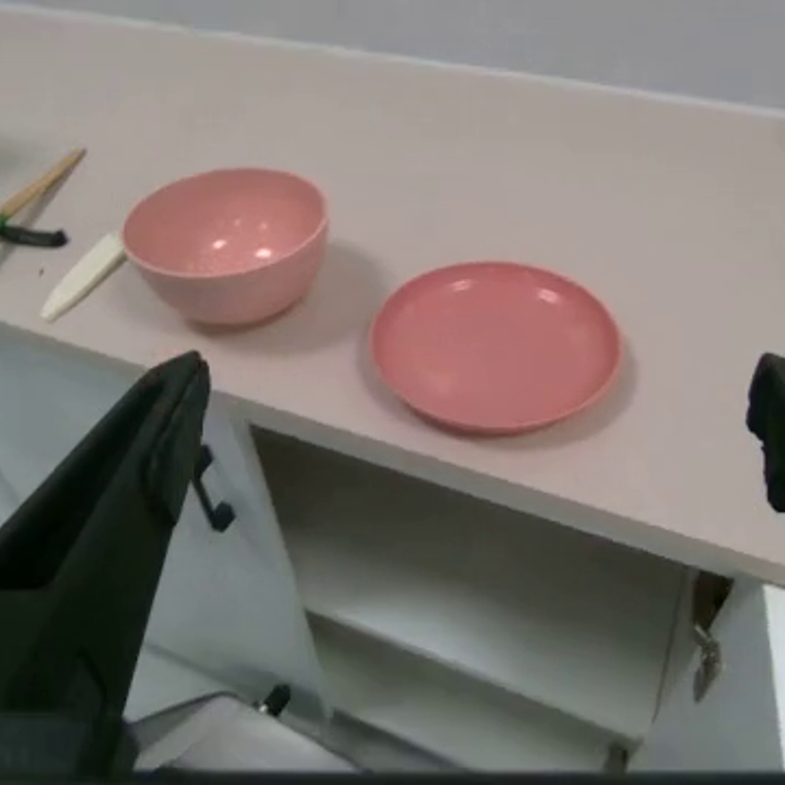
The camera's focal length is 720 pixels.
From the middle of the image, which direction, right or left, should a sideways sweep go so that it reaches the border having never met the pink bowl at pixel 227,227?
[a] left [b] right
[b]

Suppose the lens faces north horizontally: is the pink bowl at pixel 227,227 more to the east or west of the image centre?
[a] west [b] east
[a]

